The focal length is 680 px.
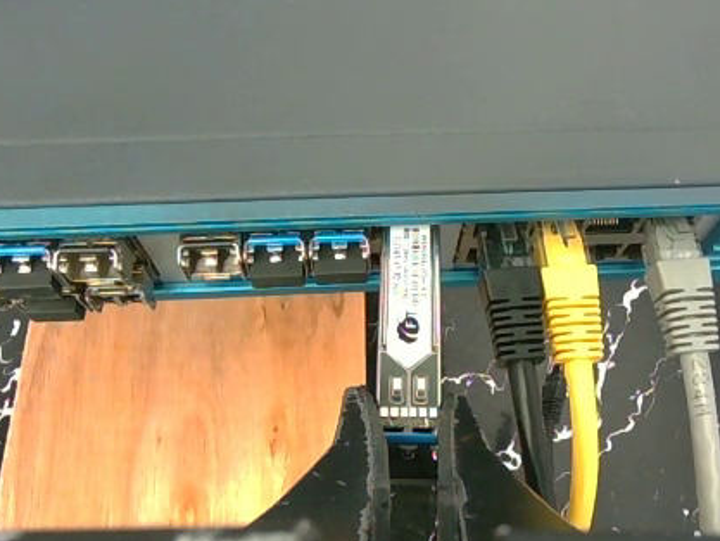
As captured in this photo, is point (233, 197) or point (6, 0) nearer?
point (233, 197)

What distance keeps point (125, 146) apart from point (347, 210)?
2.02 inches

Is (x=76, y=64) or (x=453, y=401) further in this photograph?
(x=76, y=64)

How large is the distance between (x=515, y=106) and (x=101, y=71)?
0.317 feet

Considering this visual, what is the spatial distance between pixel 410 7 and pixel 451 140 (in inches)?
1.64

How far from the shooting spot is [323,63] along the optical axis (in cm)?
16.7

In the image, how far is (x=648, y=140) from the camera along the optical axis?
0.513 feet

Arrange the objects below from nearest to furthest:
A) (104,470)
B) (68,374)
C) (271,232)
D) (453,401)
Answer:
(453,401) → (271,232) → (104,470) → (68,374)

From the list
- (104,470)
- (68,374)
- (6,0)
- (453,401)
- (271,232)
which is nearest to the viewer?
(453,401)

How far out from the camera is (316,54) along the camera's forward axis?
16.8 centimetres

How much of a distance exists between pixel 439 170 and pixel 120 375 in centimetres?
35.6

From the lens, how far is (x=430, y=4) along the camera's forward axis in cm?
17.5

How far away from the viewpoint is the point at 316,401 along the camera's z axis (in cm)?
44.5

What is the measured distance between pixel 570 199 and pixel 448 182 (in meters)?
0.03

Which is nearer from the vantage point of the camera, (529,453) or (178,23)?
(529,453)

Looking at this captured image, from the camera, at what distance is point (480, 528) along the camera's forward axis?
2.96 inches

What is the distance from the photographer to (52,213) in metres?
0.15

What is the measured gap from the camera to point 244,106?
16.1 cm

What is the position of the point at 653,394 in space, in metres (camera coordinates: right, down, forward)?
(0.211, 0.089, 0.463)

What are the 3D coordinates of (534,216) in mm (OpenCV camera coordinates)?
(40, -12, 152)

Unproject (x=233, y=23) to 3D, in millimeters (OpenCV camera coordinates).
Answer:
(-30, -60, 172)

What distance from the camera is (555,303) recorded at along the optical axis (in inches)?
5.99

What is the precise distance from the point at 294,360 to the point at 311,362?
1.2cm
